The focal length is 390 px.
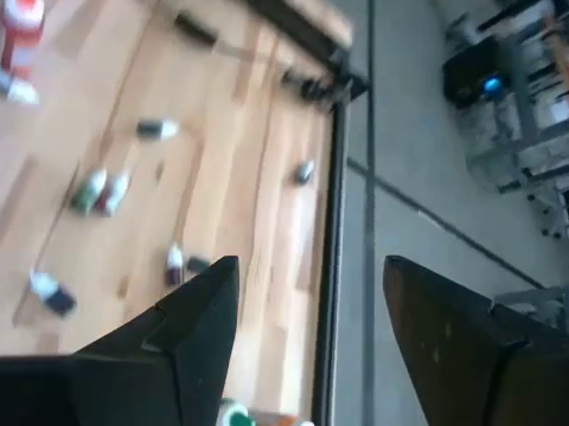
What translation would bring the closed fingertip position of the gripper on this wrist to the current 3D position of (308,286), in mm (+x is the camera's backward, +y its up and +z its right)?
(-460, -91, 25)

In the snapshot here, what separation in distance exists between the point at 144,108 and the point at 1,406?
48.6cm

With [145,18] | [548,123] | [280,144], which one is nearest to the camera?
[145,18]

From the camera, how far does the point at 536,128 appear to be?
3207mm

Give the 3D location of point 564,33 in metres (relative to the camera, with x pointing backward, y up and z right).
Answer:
(-3.343, 1.570, 2.452)

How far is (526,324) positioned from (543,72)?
13.603 feet

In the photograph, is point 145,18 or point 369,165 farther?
point 369,165

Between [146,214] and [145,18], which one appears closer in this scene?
[146,214]

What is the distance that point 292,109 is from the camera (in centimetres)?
65.7

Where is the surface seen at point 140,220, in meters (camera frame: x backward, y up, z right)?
(-0.431, -0.009, -0.161)

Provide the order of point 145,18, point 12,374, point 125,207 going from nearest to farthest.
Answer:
1. point 12,374
2. point 125,207
3. point 145,18

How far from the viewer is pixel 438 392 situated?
83 mm

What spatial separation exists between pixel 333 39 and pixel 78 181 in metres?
0.580

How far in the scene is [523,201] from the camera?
13.572ft

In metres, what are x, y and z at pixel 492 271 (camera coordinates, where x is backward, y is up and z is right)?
(-3.169, -0.483, 1.712)

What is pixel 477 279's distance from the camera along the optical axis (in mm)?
2957

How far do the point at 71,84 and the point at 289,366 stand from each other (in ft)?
1.427

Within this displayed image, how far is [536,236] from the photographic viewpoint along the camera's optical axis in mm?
4113

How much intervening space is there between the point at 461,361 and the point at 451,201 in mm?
3231

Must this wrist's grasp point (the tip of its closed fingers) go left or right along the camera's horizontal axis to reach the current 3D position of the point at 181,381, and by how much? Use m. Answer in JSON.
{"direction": "left", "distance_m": 0.027}

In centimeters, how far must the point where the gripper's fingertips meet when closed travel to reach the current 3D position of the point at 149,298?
35.0

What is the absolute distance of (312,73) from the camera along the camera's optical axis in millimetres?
722

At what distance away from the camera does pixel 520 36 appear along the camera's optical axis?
11.771 ft

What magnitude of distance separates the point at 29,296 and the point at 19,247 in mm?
45

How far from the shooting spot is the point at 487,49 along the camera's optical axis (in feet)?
11.000

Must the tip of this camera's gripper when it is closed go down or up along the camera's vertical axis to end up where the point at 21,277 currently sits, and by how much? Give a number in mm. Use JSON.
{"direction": "down", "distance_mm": 40}

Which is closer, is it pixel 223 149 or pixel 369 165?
pixel 223 149
